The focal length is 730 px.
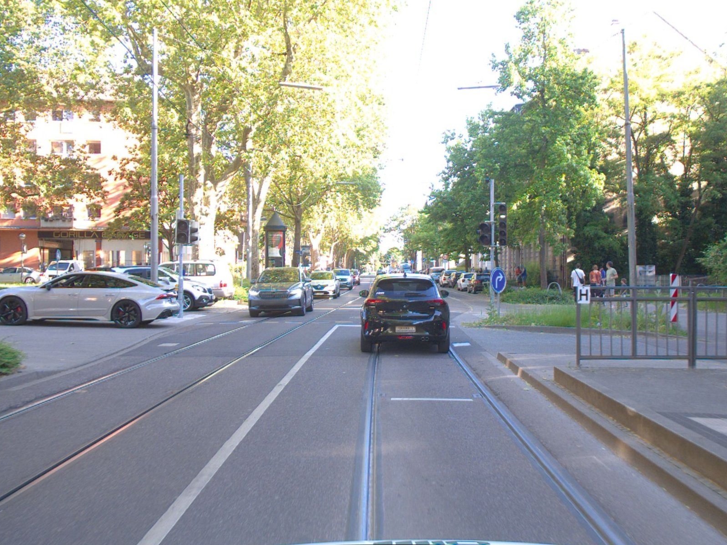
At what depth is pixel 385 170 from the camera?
2931 inches

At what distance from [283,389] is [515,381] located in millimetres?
3087

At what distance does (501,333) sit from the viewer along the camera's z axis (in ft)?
57.1

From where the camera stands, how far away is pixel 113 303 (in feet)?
64.5

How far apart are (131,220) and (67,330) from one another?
1722 inches

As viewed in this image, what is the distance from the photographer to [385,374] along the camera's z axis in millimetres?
11075

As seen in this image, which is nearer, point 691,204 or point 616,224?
point 691,204

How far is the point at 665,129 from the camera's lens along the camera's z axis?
45.2 meters

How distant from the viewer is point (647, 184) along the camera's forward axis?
134 ft

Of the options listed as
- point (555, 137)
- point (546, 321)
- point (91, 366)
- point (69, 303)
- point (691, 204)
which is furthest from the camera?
point (691, 204)

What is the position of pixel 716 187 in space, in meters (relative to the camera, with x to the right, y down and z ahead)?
(19.53, -4.50, 39.86)

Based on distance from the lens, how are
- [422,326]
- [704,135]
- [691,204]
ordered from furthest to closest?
[691,204], [704,135], [422,326]

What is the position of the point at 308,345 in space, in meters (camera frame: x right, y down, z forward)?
(-1.12, 1.41, 14.92)

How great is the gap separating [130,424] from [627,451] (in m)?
4.81

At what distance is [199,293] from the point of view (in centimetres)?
2809

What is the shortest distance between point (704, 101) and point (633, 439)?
39914 mm

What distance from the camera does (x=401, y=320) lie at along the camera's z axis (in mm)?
13079

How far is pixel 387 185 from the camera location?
74257 mm

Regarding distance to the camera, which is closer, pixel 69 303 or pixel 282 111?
pixel 69 303

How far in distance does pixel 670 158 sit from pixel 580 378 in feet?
140

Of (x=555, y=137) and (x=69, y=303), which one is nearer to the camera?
(x=69, y=303)

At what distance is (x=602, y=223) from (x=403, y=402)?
123 ft

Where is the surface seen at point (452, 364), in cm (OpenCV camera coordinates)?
(147, 146, 1211)
